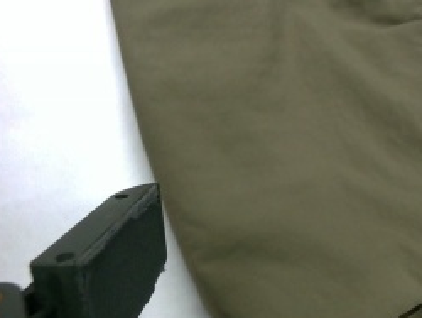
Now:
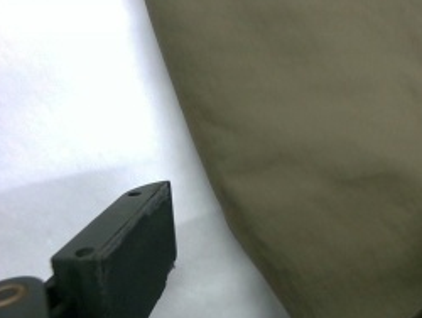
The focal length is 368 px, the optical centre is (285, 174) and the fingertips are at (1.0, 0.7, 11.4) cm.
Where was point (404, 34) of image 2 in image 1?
[337, 144]
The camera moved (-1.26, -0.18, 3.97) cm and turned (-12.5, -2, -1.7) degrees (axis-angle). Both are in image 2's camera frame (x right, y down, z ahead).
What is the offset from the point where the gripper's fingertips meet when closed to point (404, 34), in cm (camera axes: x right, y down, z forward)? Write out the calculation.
Match in image 1: (337, 144)
Lens distortion: small
Without the rotation = (337, 144) rotated by (12.5, 2, 1.7) degrees = (355, 62)
Disparity in x = 355 - 404 = -49 px
Pixels from centre = 355 - 285 = 70 px
Depth = (focal length × move right - pixels from centre × move ahead) / disparity = (368 × (-1.26) - 70 × 3.97) / (-49) = (-463.68 - 277.9) / (-49) = -741.58 / (-49) = 15.1 cm
Right of the camera = (x - centre x) × depth / focal length = (404 - 285) × 15.1 / 368 = 4.9 cm
Down from the camera = (y - centre y) × depth / focal length = (34 - 174) × 15.1 / 368 = -5.7 cm
From the fingertips = (right, down, depth) - fingertips = (4.9, -5.7, 15.1) - (1.0, 0.7, 11.4) = (3.9, -6.4, 3.7) cm
Between the fingers? no
